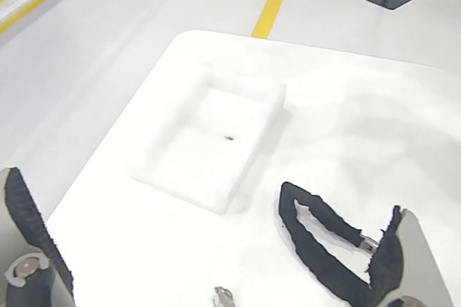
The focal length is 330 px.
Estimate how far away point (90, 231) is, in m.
0.448
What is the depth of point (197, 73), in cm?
58.5
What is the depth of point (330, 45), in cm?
185.7
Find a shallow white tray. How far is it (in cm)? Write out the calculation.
Pixel: (202, 152)
Opposite edges: (170, 109), (254, 155)
Apparent size = √((254 - 170)² + (155 - 109)²) = 96 px
True size ≈ 15.8 cm
Depth = focal length × true size / apparent size = 330 × 15.8 / 96 = 54.3 cm
